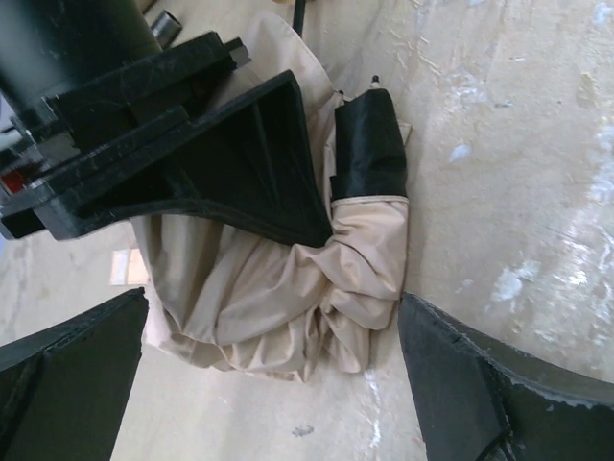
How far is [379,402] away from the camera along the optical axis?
0.179 metres

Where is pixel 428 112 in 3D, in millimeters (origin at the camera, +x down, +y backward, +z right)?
(-55, -196, 57)

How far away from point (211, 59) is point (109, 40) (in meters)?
0.033

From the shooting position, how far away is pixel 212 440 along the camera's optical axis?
0.235 meters

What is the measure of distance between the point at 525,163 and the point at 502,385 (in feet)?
0.374

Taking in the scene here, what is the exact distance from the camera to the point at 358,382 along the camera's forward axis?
0.187m

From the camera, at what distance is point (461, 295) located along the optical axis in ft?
0.551

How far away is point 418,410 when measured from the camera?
125 mm

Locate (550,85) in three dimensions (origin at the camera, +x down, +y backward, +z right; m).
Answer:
(-0.057, -0.165, 0.096)

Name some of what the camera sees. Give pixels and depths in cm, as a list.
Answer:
- umbrella (363, 260): 16.9 cm

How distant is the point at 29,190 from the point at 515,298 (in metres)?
0.162

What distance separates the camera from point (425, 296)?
17.7 cm

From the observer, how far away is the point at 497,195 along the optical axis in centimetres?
16.8

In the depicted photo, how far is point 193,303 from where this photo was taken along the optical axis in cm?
15.9

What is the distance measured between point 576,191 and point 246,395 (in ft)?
0.608

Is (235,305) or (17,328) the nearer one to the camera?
(235,305)

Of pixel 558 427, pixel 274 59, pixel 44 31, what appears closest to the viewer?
pixel 558 427

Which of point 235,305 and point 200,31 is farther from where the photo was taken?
point 200,31
